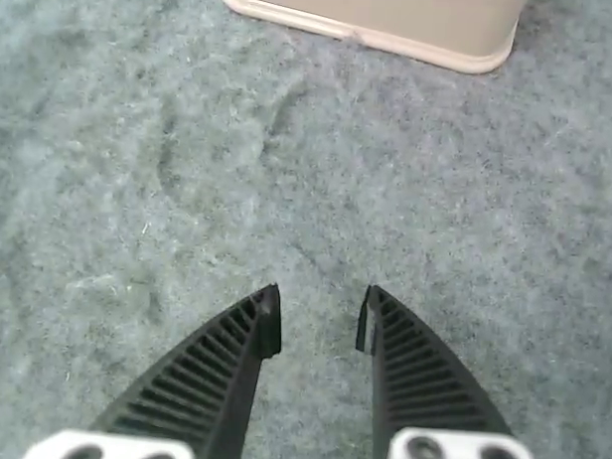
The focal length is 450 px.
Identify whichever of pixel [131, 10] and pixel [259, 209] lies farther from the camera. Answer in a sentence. As for pixel [131, 10] and pixel [259, 209], the farther away is pixel [131, 10].
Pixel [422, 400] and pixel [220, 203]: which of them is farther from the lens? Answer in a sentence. Comparing pixel [220, 203] and pixel [422, 400], the more distant object is pixel [220, 203].
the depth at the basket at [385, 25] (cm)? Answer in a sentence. The camera's distance to the basket at [385, 25] comes out to 20.3 cm.
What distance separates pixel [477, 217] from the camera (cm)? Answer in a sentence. Along the camera's viewing axis, pixel [477, 217] is 17.9 cm out.
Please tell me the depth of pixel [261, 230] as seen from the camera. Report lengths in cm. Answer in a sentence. Seen from the camera, pixel [261, 230] lies at a depth of 17.9 cm.
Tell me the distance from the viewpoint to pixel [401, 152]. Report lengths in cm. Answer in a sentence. In this image, the depth of pixel [401, 152] is roughly 19.0 cm.
